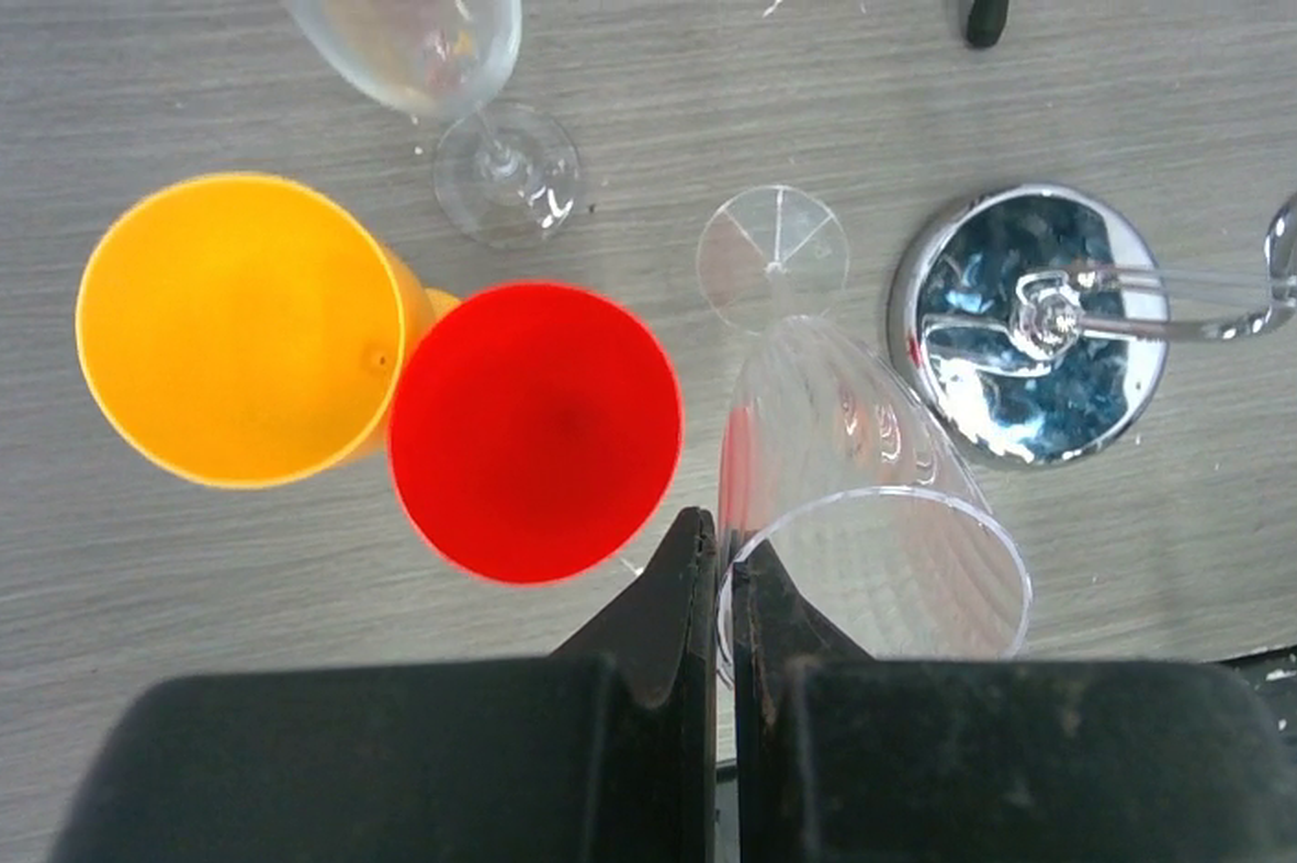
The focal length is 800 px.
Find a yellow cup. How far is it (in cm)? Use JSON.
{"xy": [258, 316], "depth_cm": 26.3}
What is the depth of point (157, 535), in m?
0.362
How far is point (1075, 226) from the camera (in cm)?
39.5
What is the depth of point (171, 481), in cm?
36.3
